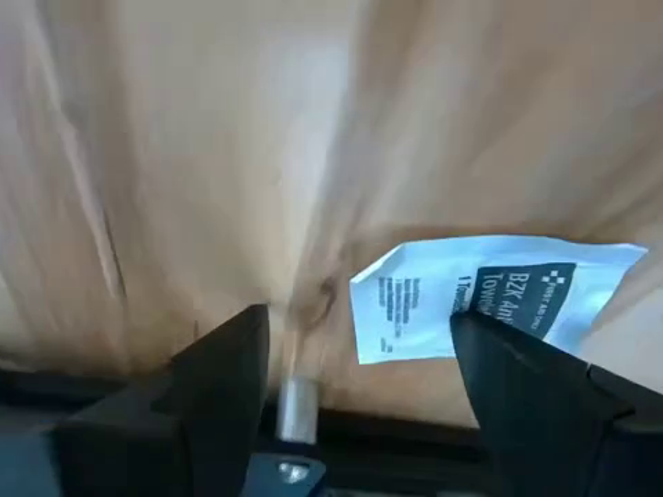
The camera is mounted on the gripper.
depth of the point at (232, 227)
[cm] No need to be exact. ~9 cm
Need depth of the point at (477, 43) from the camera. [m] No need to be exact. ~0.06 m
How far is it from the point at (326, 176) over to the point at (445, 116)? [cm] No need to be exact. ~2 cm
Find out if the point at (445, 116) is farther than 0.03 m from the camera yep
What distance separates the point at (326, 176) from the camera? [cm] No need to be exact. ~8 cm
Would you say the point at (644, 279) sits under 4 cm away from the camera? nope
